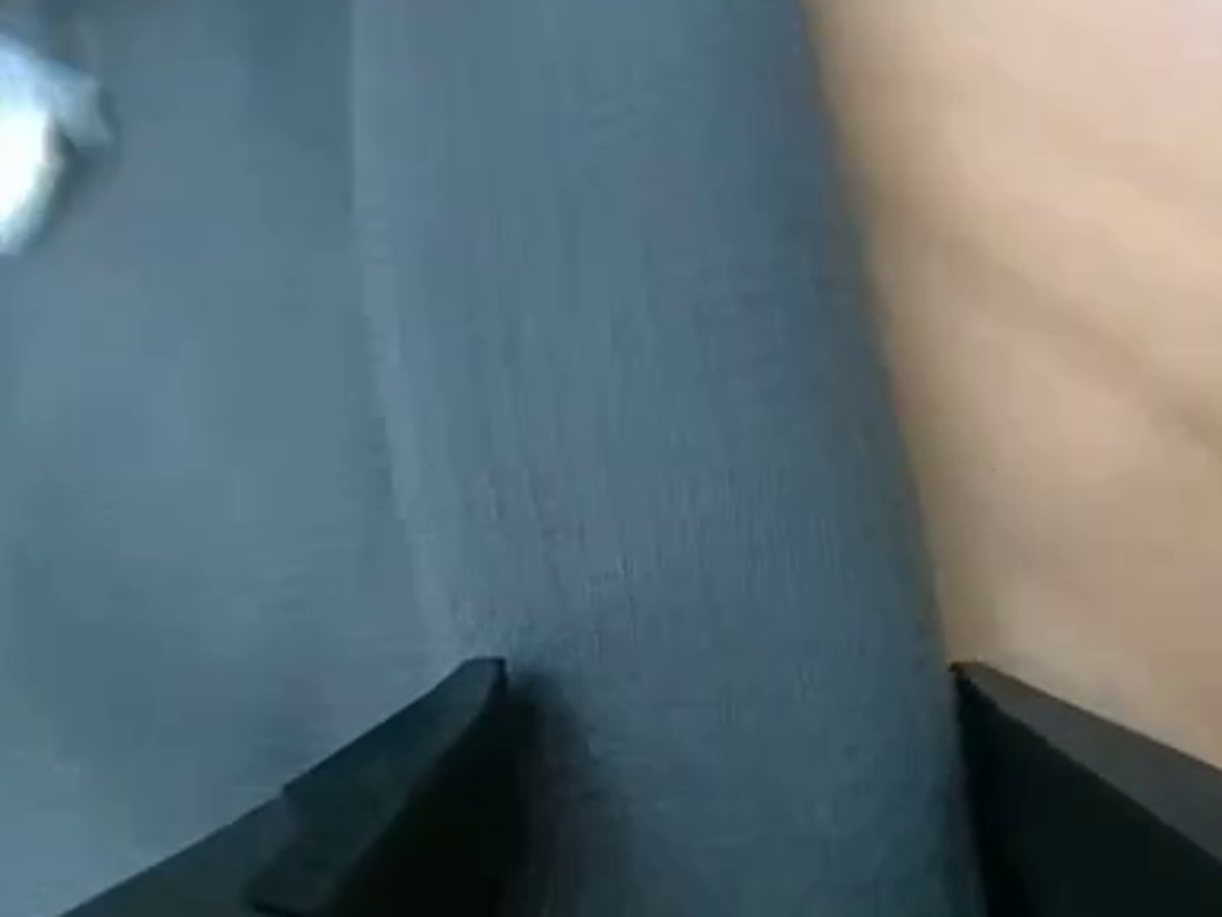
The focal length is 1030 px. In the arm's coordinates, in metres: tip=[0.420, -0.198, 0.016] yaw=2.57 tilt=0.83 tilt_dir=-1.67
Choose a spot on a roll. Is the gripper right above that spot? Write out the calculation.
Roll: pixel (673, 600)
Spot straight below the gripper: (745, 721)
Error right in the picture ~ -0.006 m
Error up in the picture ~ 0.014 m
Picture right, in the arm's axes = (cos(yaw), sin(yaw)) = (cos(2.57), sin(2.57)) = (-0.841, 0.541)
Picture up, in the arm's axes = (-sin(yaw), cos(yaw)) = (-0.541, -0.841)
Move = error right * picture right + error up * picture up = -0.006 * (-0.841, 0.541) + 0.014 * (-0.541, -0.841) = (-0.003, -0.015) m
New position = tip + move = (0.420, -0.198) + (-0.003, -0.015) = (0.417, -0.213) m
Length of the move = sqrt((-0.003)**2 + (-0.015)**2) = 0.015 m
Lined up (within 0.02 m)? 0.015 < 0.02, so yes
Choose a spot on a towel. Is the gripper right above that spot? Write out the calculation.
Towel: pixel (720, 886)
Spot straight below the gripper: (745, 721)
Error right in the picture ~ -0.004 m
Error up in the picture ~ -0.017 m
Picture right, in the arm's axes = (cos(yaw), sin(yaw)) = (cos(2.57), sin(2.57)) = (-0.841, 0.541)
Picture up, in the arm's axes = (-sin(yaw), cos(yaw)) = (-0.541, -0.841)
Move = error right * picture right + error up * picture up = -0.004 * (-0.841, 0.541) + (-0.017) * (-0.541, -0.841) = (0.013, 0.012) m
New position = tip + move = (0.420, -0.198) + (0.013, 0.012) = (0.433, -0.186) m
Length of the move = sqrt(0.013**2 + 0.012**2) = 0.018 m
Lined up (within 0.02 m)? 0.018 < 0.02, so yes
